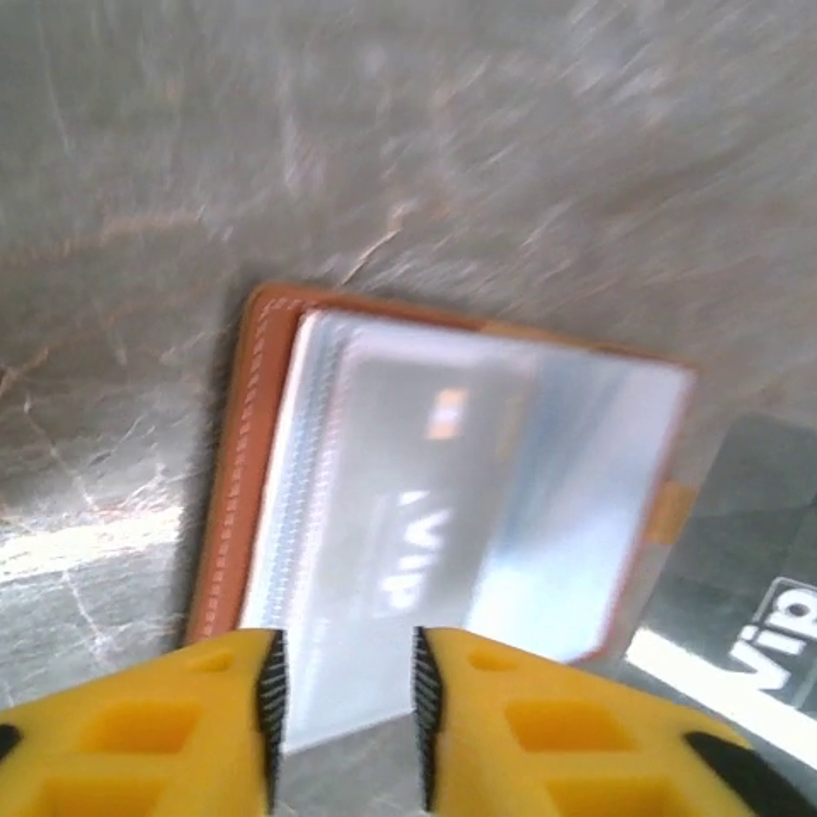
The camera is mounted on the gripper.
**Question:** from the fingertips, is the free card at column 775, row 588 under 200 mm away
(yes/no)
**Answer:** yes

